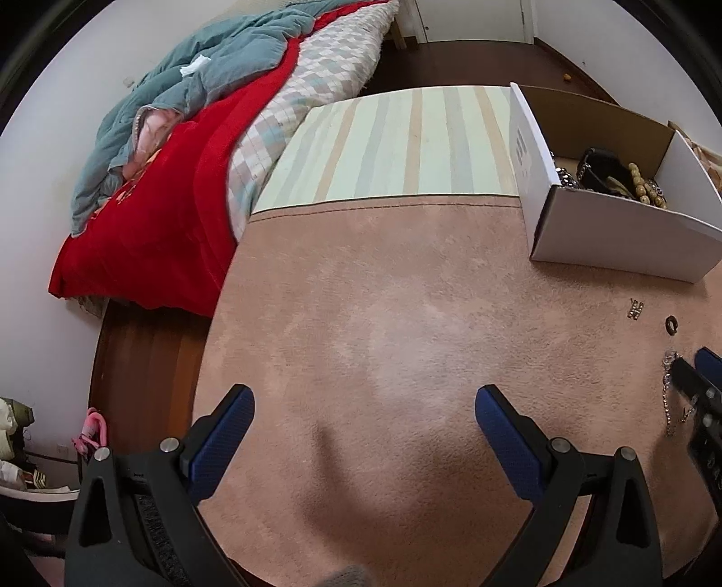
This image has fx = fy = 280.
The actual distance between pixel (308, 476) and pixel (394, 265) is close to 15.4 cm.
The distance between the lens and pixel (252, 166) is 26.7 cm.
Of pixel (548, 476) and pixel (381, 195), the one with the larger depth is pixel (381, 195).
